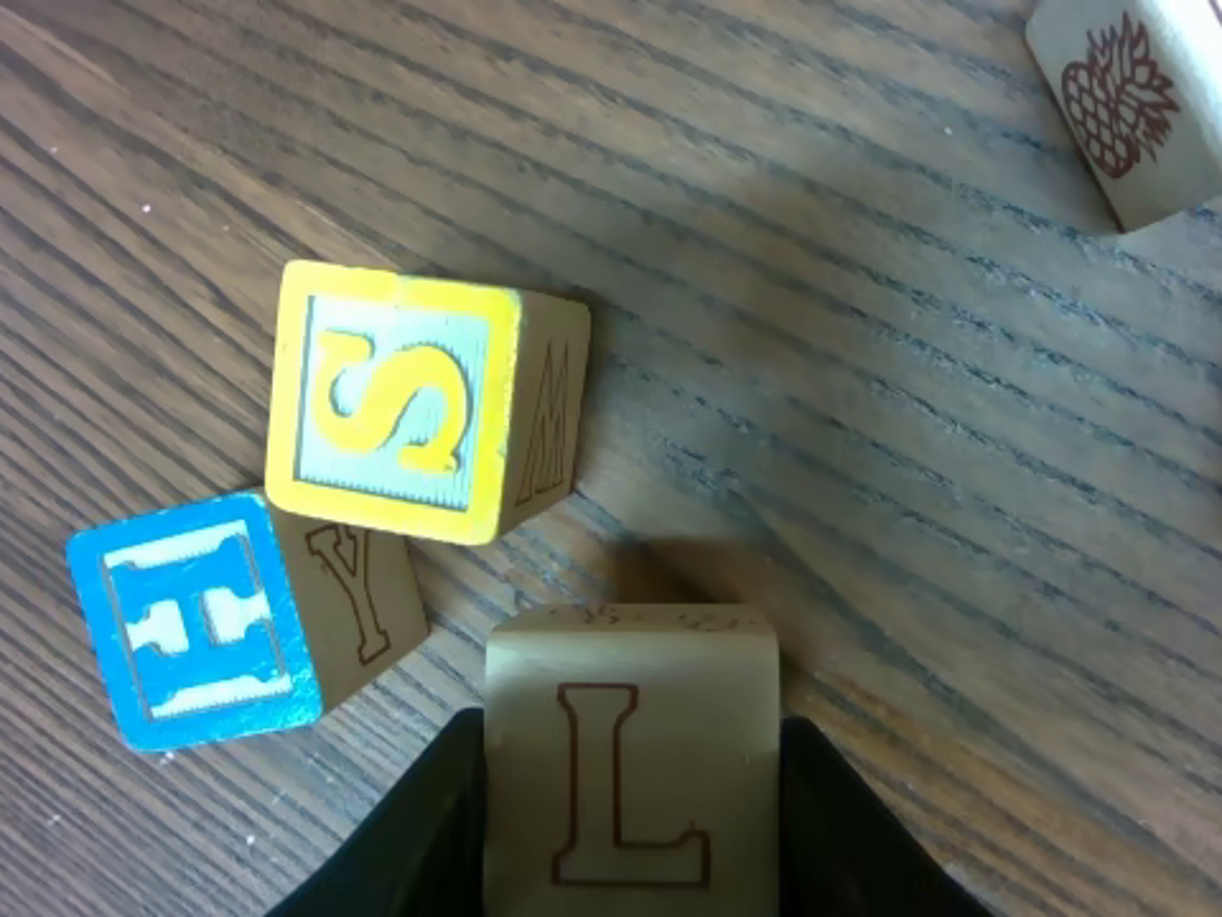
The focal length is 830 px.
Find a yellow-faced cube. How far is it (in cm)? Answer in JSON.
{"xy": [431, 368], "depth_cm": 9.5}
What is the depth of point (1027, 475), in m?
0.114
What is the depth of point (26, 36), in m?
0.133
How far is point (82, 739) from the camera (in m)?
0.145
